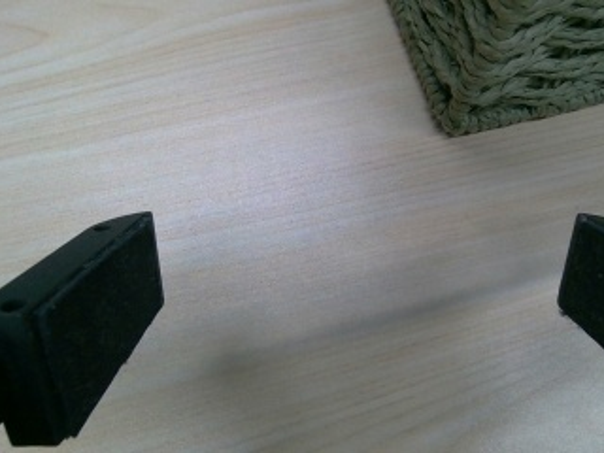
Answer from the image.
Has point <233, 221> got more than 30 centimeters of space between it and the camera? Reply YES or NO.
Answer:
NO
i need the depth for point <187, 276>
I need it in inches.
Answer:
Maybe 4.9 inches.
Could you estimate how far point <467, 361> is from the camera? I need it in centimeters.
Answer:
Looks like 11.2 centimeters.
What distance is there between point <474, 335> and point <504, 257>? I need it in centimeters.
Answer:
Roughly 2.6 centimeters in a straight line.
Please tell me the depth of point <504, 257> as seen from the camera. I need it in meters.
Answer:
Close to 0.121 meters.
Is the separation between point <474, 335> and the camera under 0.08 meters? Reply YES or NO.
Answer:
NO
